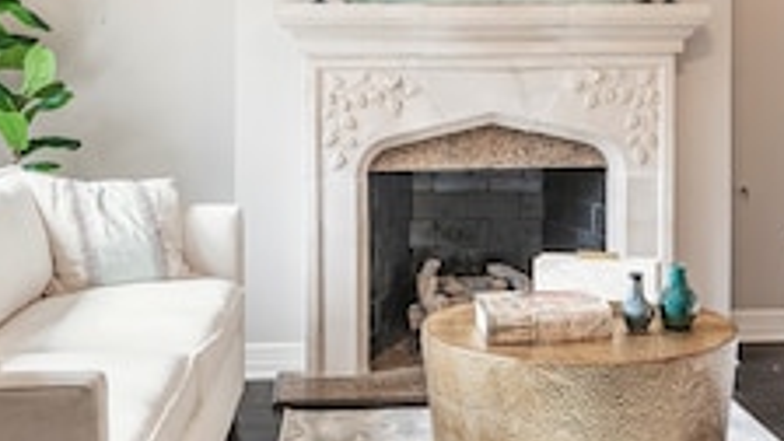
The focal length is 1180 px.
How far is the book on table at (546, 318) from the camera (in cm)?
280.1
